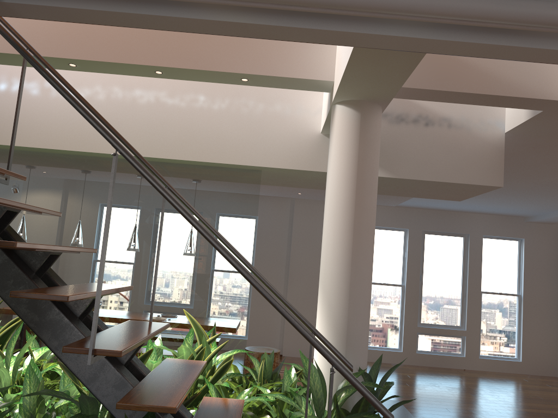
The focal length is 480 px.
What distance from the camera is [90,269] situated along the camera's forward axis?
3829mm

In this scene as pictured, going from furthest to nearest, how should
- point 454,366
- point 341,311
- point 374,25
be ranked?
1. point 454,366
2. point 341,311
3. point 374,25

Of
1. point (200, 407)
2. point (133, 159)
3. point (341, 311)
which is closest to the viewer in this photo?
point (133, 159)

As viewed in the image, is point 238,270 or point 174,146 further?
point 174,146

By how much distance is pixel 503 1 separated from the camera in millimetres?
1393

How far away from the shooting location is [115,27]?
311 cm

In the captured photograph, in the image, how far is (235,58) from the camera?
310cm

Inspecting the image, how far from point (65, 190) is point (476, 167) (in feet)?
10.8

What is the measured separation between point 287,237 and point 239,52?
18.4ft

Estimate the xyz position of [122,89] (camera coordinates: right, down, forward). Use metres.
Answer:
(-1.25, -0.95, 3.85)

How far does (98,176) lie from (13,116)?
0.79m

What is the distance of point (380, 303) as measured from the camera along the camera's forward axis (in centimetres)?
846

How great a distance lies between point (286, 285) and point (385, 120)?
5.02 meters

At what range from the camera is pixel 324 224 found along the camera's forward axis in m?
3.05

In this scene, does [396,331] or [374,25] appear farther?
[396,331]

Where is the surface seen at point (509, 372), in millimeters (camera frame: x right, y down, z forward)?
(3946, 2807, 8282)

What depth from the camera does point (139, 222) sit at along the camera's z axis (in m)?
3.87

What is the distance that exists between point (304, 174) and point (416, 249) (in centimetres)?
513

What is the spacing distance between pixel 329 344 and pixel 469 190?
7.61 feet

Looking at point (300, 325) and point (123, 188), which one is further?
point (123, 188)

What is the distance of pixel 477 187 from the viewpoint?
12.9 ft

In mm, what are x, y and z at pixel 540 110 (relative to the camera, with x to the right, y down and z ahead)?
(1784, -675, 3300)

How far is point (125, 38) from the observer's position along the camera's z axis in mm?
3101
